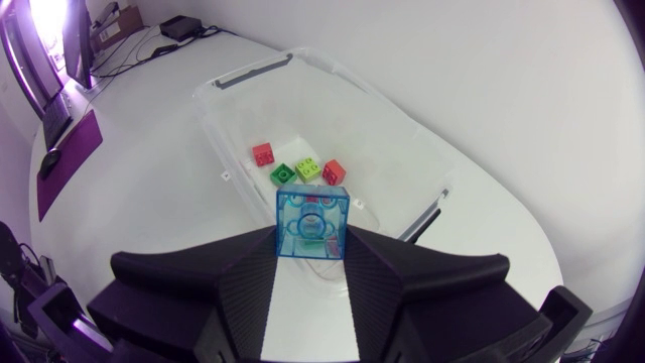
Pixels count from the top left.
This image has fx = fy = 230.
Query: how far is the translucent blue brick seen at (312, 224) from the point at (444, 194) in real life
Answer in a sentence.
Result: Between the point at (444, 194) and the translucent blue brick seen at (312, 224), the distance is 157mm.
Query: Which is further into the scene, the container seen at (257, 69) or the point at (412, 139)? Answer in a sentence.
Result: Comparing the container seen at (257, 69) with the point at (412, 139), the object at greater depth is the container seen at (257, 69).
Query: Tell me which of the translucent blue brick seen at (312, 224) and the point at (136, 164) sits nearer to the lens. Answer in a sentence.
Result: Depth-wise, of the translucent blue brick seen at (312, 224) and the point at (136, 164), the nearer is the translucent blue brick seen at (312, 224).
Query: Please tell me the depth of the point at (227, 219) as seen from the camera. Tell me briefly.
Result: The point at (227, 219) is at a depth of 342mm.
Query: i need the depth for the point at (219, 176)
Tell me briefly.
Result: The point at (219, 176) sits 383mm from the camera.
